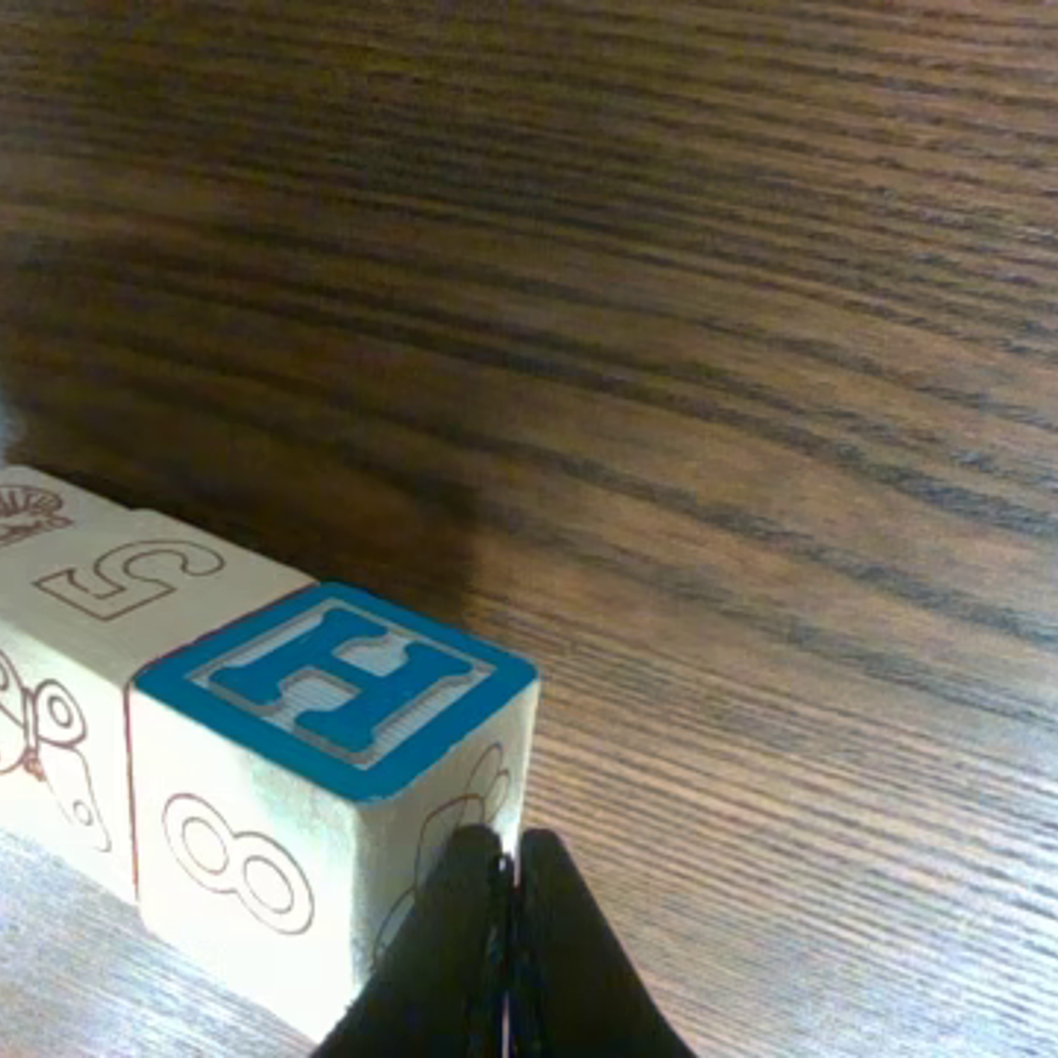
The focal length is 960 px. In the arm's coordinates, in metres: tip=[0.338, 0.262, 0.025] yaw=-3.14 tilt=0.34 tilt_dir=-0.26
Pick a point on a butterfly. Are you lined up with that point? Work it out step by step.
Butterfly: pixel (27, 736)
Spot straight below the gripper: (581, 718)
Gap right in the picture ≈ -0.051 m
Gap up in the picture ≈ 0.010 m
Picture right, in the arm's axes = (cos(yaw), sin(yaw)) = (cos(-3.14), sin(-3.14)) = (-1.000, -0.002)
Picture up, in the arm's axes = (-sin(yaw), cos(yaw)) = (0.002, -1.000)
Move = gap right * picture right + gap up * picture up = -0.051 * (-1.000, -0.002) + 0.010 * (0.002, -1.000) = (0.051, -0.010) m
New position = tip + move = (0.338, 0.262) + (0.051, -0.010) = (0.389, 0.252) m
Distance to move = sqrt(0.051^2 + (-0.010)^2) = 0.052 m
Lined up (within 0.02 m)? 0.052 >= 0.02, so no
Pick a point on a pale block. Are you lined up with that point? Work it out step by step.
Pale block: pixel (336, 721)
Spot straight below the gripper: (581, 718)
Gap right in the picture ≈ -0.015 m
Gap up in the picture ≈ 0.018 m
Picture right, in the arm's axes = (cos(yaw), sin(yaw)) = (cos(-3.14), sin(-3.14)) = (-1.000, -0.002)
Picture up, in the arm's axes = (-sin(yaw), cos(yaw)) = (0.002, -1.000)
Move = gap right * picture right + gap up * picture up = -0.015 * (-1.000, -0.002) + 0.018 * (0.002, -1.000) = (0.015, -0.018) m
New position = tip + move = (0.338, 0.262) + (0.015, -0.018) = (0.353, 0.244) m
Distance to move = sqrt(0.015^2 + (-0.018)^2) = 0.023 m
Lined up (within 0.02 m)? 0.023 >= 0.02, so no
